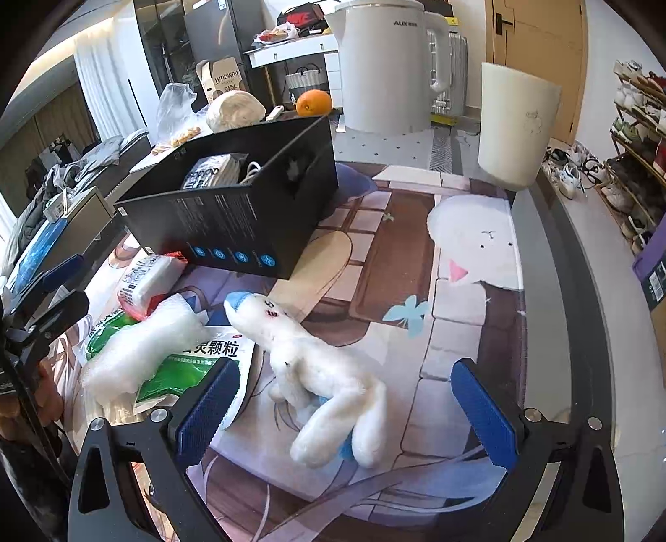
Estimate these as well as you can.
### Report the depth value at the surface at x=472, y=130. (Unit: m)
Approx. 0.347 metres.

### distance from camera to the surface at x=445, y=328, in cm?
Approx. 13.2 centimetres.

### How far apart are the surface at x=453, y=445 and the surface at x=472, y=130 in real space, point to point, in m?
Approx. 0.452 metres.

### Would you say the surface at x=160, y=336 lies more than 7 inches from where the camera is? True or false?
False.

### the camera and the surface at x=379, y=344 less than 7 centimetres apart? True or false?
False.

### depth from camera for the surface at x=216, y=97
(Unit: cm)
Approx. 92.7 centimetres.

